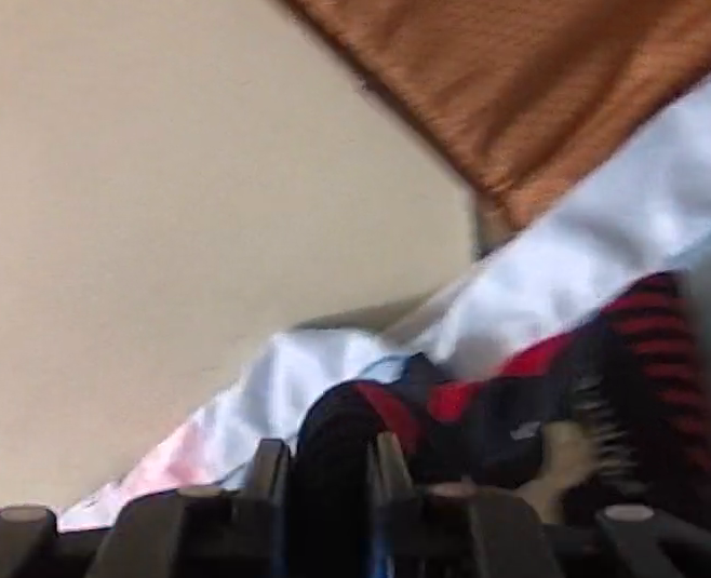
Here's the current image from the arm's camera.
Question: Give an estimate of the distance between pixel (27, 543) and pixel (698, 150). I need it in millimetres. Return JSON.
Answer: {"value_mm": 273}

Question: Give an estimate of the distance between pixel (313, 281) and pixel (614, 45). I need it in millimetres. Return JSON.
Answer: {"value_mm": 235}

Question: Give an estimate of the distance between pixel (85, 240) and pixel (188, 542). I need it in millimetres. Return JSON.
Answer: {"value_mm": 418}

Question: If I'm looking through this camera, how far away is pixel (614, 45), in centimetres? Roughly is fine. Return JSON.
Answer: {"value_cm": 30}

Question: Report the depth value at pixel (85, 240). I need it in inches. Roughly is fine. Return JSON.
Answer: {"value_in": 19}

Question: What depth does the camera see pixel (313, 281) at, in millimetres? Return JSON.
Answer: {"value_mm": 477}

